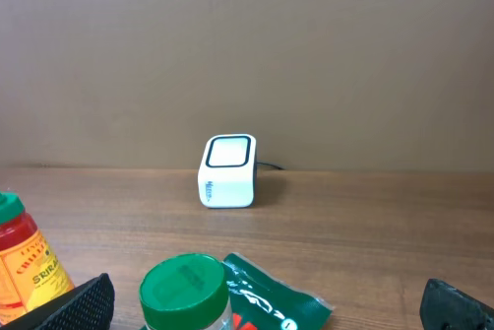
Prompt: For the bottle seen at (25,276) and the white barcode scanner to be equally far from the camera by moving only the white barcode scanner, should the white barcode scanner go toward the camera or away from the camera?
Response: toward the camera

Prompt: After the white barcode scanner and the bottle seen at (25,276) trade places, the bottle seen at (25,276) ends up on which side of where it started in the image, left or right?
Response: right

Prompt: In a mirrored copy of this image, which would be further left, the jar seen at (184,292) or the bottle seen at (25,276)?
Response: the jar

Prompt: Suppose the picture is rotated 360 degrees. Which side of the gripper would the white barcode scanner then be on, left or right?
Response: left

